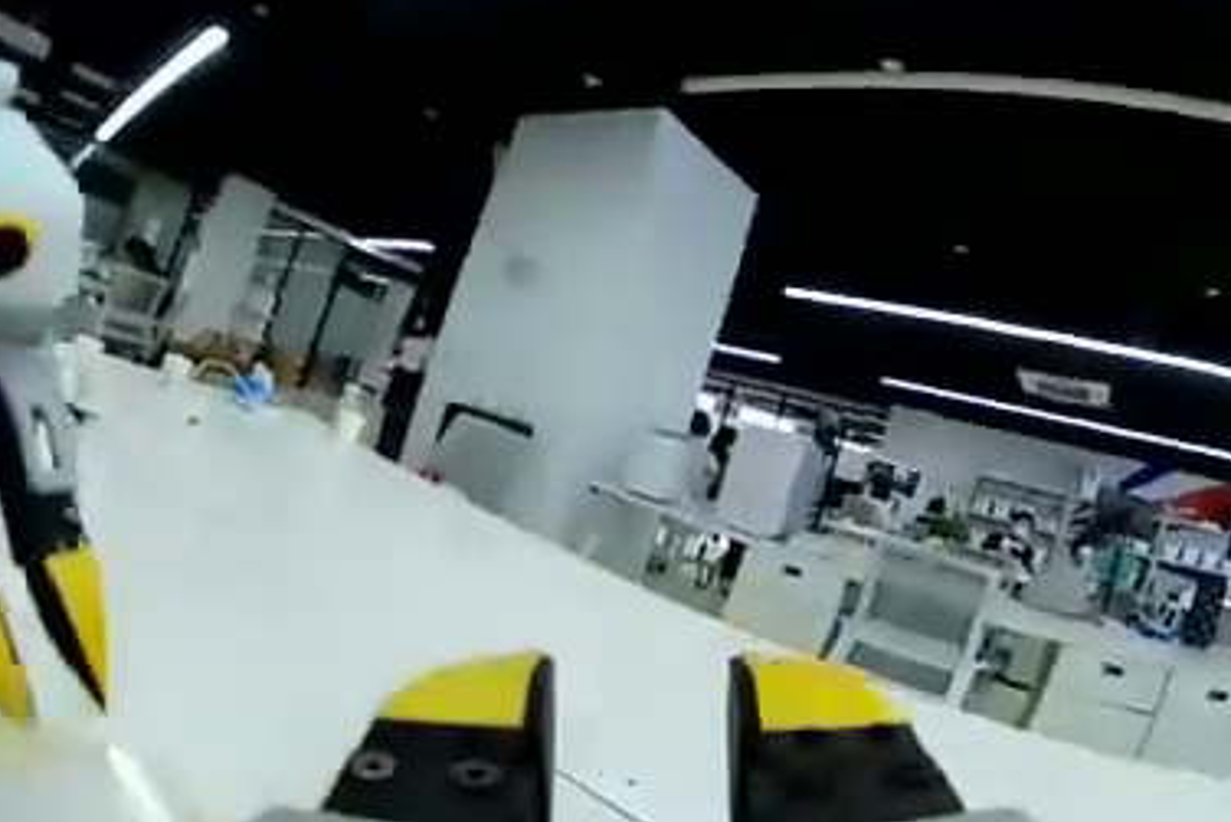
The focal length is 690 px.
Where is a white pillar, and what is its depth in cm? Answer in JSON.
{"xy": [590, 293], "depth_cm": 323.6}
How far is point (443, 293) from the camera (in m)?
4.100
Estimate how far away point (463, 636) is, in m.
0.668
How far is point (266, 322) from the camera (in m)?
5.038
